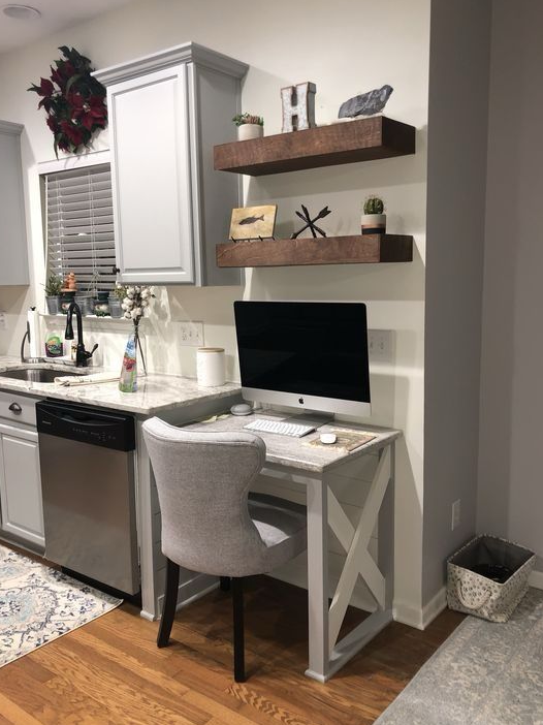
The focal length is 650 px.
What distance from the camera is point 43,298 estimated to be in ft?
13.3

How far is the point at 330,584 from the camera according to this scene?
114 inches

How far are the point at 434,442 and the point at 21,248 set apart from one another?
9.44 feet

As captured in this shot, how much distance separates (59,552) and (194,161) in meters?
1.87

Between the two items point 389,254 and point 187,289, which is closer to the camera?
point 389,254

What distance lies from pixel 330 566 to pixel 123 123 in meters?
2.22

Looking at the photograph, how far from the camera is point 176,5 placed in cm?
312

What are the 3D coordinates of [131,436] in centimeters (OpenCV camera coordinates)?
(-57, 30, 264)

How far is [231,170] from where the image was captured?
272 centimetres

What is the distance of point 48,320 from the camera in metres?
4.04

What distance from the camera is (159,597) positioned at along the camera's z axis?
2697 mm

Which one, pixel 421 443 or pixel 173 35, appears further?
pixel 173 35

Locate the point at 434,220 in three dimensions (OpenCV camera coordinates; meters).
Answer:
(0.62, -0.54, 2.47)

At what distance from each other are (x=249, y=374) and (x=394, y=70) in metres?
1.34

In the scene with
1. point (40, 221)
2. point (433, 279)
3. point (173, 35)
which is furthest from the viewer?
point (40, 221)

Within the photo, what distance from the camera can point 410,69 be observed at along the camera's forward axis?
2.42m

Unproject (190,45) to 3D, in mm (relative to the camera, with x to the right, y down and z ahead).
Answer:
(-328, -1279, 2617)

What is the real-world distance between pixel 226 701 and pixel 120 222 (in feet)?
6.83

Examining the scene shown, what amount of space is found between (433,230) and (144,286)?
156 centimetres

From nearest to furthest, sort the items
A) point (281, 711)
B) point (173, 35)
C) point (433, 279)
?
point (281, 711), point (433, 279), point (173, 35)

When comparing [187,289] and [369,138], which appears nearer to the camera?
[369,138]

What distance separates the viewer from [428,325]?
2504mm

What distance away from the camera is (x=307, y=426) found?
2654 millimetres
